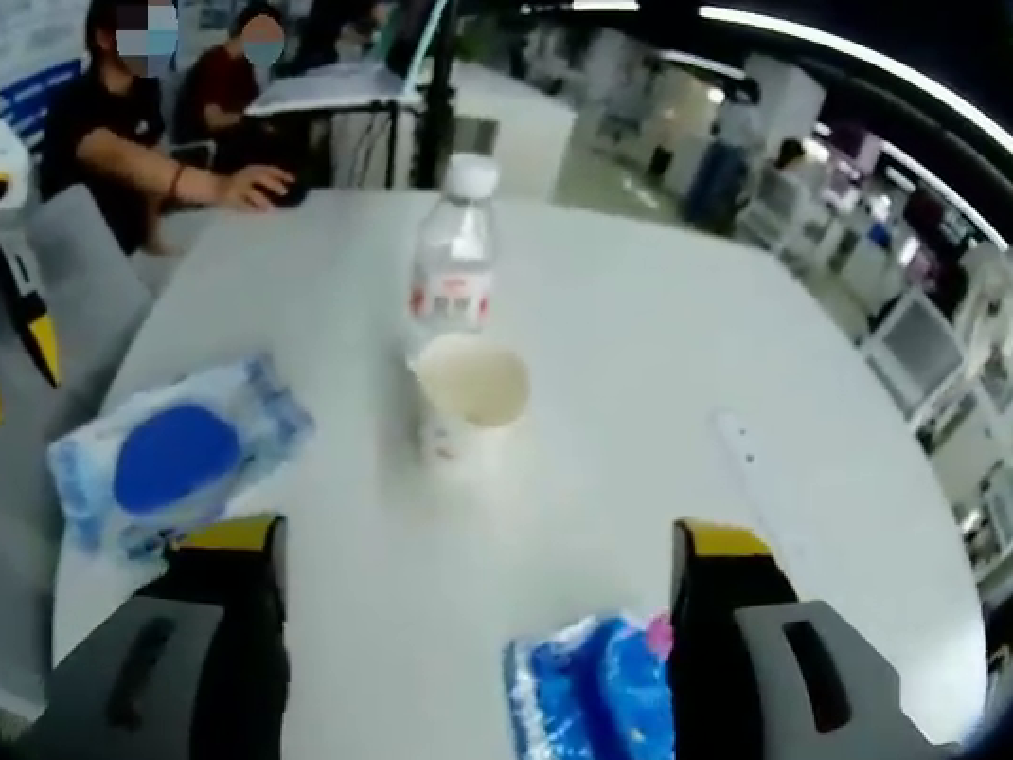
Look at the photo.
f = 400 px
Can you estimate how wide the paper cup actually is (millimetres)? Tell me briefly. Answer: Looks like 61 millimetres.
